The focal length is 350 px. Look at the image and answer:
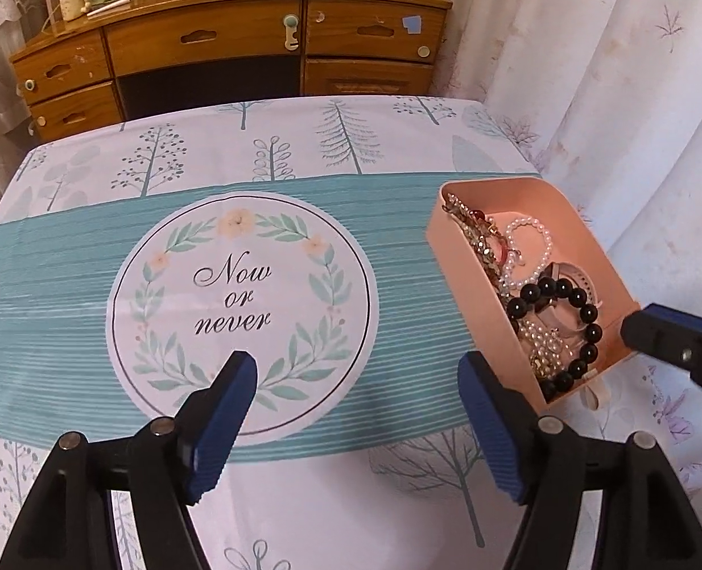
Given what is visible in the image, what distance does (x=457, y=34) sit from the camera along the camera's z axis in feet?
2.13

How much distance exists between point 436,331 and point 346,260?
3.35 inches

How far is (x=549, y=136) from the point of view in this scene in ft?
1.66

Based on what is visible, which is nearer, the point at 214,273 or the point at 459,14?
the point at 214,273

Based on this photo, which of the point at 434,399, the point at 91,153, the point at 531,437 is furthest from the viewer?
the point at 91,153

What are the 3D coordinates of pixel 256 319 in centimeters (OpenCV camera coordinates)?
(-6.4, 2.4, 23.2)

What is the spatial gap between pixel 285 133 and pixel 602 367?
37.6 cm

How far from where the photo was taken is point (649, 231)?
0.30m

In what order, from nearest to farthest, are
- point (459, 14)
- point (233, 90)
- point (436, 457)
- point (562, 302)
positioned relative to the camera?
point (436, 457)
point (562, 302)
point (459, 14)
point (233, 90)

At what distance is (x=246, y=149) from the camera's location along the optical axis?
325 millimetres

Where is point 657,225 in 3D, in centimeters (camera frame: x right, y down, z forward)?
(35.5, -6.1, 28.2)

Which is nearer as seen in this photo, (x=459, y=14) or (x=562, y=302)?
(x=562, y=302)

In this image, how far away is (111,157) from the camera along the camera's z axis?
12.15 inches

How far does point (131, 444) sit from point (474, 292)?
212 millimetres

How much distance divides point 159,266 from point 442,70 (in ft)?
2.78

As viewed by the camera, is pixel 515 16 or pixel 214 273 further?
pixel 515 16

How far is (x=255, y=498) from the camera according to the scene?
17.1 cm

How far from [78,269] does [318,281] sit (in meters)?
0.21

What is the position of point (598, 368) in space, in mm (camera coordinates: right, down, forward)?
(195, 71, 222)

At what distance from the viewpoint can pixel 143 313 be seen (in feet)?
0.73

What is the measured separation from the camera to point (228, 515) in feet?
0.53

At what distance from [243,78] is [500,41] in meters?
0.61

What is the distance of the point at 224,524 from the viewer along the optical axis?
159 millimetres
